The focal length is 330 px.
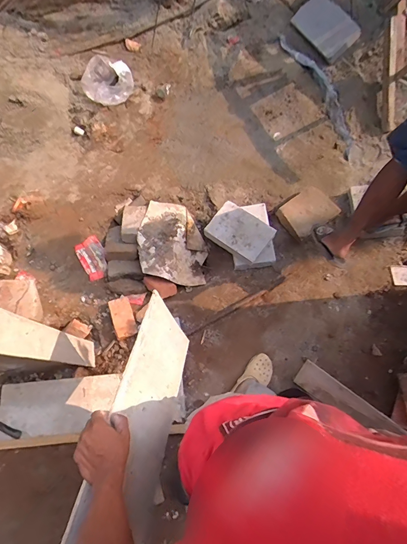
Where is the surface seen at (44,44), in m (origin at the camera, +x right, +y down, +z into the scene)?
(-0.898, -1.273, 1.824)

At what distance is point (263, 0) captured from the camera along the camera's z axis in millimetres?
1934

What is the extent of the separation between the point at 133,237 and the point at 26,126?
0.860m

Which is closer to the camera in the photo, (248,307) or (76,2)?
(248,307)

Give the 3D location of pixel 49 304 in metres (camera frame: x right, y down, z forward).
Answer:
(-0.737, 0.159, 1.521)

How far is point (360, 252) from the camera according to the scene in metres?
1.467

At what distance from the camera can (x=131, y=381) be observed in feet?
2.294

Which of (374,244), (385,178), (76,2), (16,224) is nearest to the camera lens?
(385,178)

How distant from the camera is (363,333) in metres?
1.406

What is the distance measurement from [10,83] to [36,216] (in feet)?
2.469

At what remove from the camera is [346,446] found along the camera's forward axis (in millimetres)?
241

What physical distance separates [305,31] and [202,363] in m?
2.208

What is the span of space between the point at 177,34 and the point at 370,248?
1.606m

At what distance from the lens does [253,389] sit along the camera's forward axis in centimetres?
119.1

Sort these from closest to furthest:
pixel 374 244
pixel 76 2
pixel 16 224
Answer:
1. pixel 374 244
2. pixel 16 224
3. pixel 76 2

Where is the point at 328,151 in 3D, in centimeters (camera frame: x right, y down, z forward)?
(62.1, -59.7, 166.8)

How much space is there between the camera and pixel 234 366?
138.8cm

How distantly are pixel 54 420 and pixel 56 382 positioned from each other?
0.142 m

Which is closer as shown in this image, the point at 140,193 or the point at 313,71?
the point at 140,193

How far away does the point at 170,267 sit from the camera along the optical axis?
1.531 metres

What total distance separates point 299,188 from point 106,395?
1302 mm

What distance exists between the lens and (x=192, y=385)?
1.323 m

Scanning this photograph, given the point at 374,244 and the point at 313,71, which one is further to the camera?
the point at 313,71
